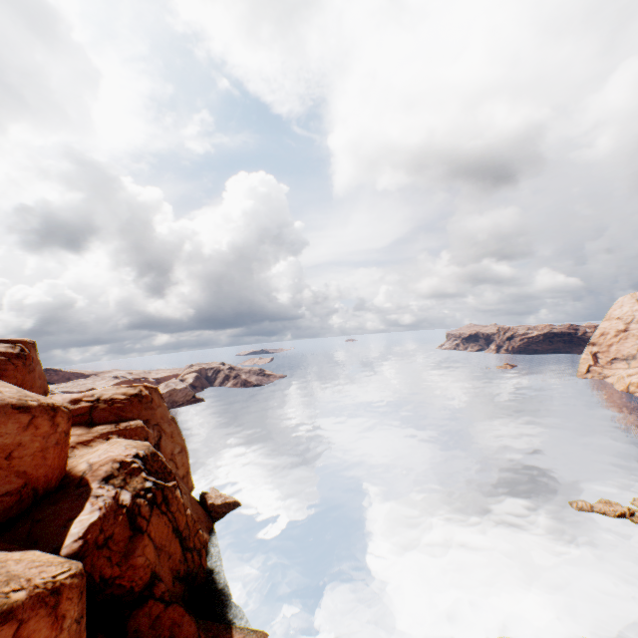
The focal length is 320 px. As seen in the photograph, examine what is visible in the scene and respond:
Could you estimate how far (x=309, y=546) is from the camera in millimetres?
38938

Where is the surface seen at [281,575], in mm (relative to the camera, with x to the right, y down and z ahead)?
(-4080, 28013, 34812)

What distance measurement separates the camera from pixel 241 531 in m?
42.9

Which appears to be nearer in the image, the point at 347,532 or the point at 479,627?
the point at 479,627

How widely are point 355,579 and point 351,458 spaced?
29.4 meters

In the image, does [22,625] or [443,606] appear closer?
[22,625]

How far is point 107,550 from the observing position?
2408 centimetres

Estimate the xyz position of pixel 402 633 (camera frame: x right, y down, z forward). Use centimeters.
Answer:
(712, 2691, 2730)

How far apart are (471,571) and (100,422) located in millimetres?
49074

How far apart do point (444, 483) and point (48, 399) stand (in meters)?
52.9

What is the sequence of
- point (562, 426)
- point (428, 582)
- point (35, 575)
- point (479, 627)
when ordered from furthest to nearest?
point (562, 426)
point (428, 582)
point (479, 627)
point (35, 575)

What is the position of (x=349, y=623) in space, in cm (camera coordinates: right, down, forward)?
(273, 2734, 2864)

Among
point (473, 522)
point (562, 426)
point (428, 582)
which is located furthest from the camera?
point (562, 426)

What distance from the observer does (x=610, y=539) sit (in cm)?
3572

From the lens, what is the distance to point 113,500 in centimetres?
2667

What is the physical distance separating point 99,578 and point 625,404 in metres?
108

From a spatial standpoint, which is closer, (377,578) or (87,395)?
(377,578)

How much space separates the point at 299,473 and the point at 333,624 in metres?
30.1

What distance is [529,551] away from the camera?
115ft

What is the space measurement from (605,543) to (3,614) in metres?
52.2

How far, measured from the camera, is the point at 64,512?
82.2 ft

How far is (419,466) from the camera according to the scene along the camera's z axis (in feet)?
187

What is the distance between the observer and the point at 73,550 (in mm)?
21906
